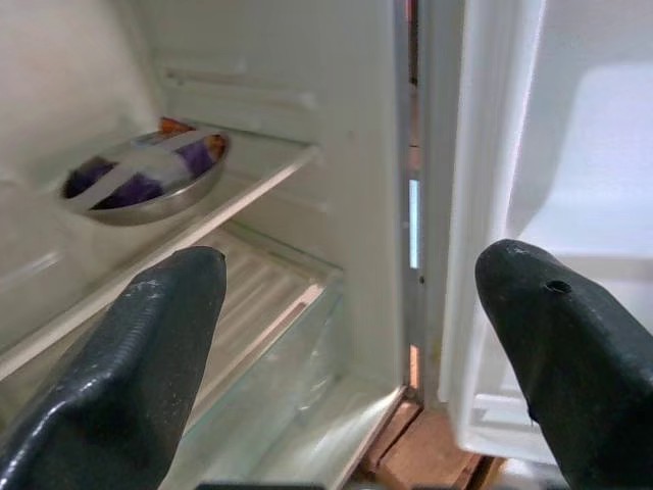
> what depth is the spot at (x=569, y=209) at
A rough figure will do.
376mm
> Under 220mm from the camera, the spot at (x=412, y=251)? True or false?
false
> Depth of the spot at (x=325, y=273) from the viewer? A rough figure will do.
534mm
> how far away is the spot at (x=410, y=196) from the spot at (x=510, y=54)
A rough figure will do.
180mm
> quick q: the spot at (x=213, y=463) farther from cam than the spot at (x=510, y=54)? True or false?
true
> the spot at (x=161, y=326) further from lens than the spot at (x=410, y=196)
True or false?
false
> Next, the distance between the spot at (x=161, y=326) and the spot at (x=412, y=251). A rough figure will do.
444mm
